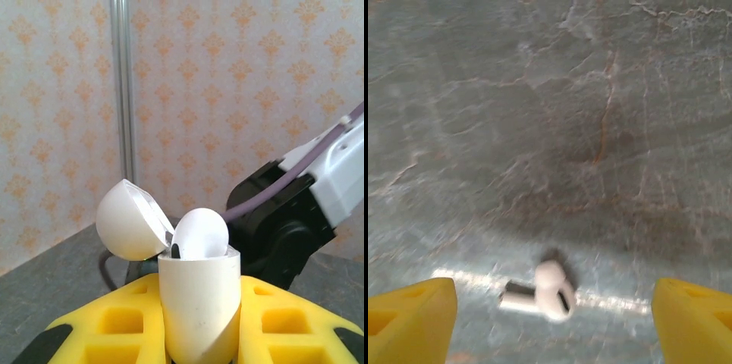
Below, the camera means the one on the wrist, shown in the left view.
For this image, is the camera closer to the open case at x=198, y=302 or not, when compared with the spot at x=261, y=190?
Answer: yes
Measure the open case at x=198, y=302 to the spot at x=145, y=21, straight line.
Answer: 853mm
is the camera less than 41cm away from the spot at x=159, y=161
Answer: no
